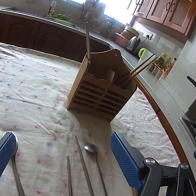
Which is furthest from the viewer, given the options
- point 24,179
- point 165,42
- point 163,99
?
point 165,42

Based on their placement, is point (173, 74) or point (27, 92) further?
point (173, 74)

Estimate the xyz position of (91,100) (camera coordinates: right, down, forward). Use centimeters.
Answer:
(-1.6, 0.8, 35.3)

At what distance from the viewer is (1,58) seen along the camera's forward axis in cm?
37.1

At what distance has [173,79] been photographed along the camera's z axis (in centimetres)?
96.5

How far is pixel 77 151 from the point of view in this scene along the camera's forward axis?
272 millimetres

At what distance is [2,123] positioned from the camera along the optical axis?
0.711 ft

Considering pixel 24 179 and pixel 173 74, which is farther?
pixel 173 74

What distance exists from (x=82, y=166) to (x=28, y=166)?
10.5 cm

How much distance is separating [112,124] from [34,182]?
0.281m

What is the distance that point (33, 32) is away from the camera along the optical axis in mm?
1072

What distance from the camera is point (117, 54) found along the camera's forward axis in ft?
1.164

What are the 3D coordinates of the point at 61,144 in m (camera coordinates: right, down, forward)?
(-0.072, 0.097, 0.262)

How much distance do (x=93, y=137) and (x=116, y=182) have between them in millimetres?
124

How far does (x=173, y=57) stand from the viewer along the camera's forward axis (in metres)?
1.227

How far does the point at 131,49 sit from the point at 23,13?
1.207 metres

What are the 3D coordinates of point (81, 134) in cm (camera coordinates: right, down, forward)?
(-3.7, 8.7, 31.2)

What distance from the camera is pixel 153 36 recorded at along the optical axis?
154.3cm

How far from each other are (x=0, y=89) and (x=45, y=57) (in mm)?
288

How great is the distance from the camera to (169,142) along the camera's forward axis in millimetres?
502

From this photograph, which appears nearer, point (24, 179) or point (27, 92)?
point (24, 179)

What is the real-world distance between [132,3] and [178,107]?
1.489m

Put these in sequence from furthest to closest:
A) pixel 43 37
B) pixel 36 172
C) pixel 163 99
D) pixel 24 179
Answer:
1. pixel 43 37
2. pixel 163 99
3. pixel 36 172
4. pixel 24 179
